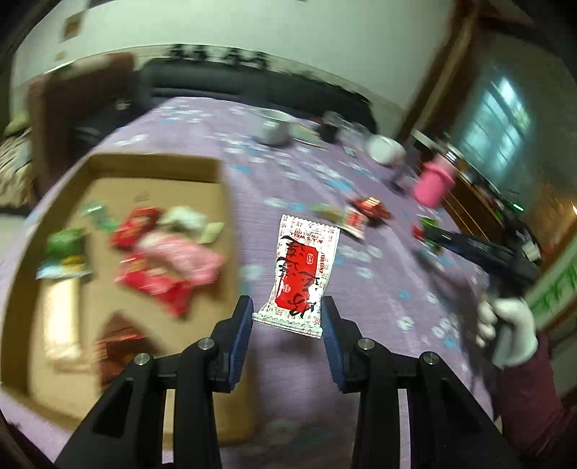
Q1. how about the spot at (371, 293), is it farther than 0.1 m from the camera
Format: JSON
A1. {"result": true}

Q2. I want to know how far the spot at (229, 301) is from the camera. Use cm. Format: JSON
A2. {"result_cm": 15.9}

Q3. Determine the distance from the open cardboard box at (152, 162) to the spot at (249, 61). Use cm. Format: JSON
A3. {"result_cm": 146.5}

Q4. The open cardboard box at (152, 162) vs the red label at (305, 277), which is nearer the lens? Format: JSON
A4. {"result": "red label"}

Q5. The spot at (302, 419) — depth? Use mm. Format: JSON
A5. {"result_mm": 128}

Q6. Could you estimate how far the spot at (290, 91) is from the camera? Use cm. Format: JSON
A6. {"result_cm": 122.4}

